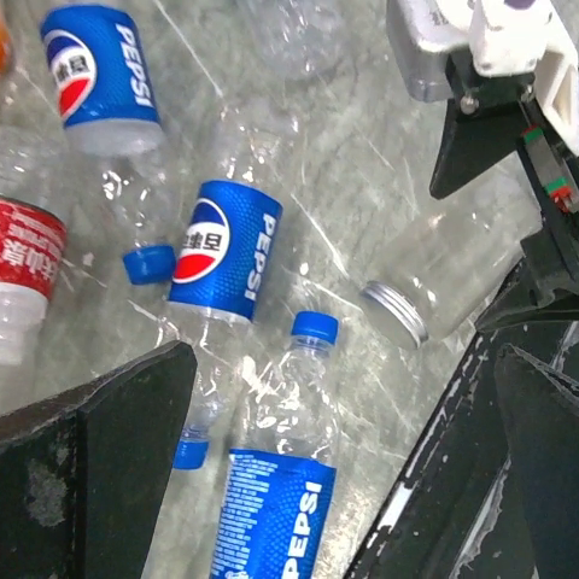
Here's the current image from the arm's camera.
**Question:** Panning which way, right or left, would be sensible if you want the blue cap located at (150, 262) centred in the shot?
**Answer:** left

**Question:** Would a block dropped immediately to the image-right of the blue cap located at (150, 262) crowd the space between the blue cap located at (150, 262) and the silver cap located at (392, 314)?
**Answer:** yes

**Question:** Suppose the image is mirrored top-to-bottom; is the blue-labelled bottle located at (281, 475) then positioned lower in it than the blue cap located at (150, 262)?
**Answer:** no

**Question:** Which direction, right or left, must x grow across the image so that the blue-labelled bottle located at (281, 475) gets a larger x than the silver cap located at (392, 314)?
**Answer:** left

